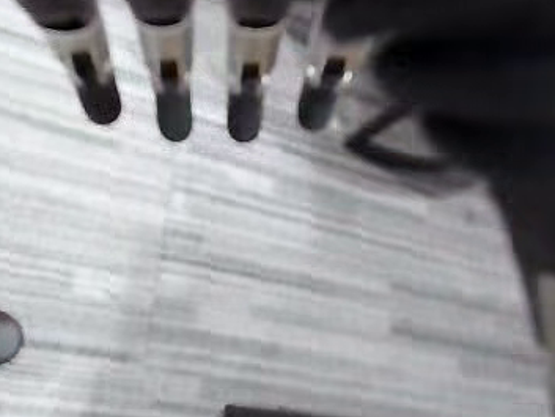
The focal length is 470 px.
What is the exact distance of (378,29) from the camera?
6.3cm

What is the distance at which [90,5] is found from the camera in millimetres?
114

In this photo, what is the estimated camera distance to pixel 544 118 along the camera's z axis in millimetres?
50

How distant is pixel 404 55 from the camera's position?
0.202 feet

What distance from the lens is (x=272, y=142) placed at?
725 millimetres

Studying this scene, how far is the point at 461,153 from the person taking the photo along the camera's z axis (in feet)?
0.192

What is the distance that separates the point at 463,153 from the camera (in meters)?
0.059

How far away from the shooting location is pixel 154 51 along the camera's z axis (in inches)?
4.93

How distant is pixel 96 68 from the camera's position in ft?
0.467
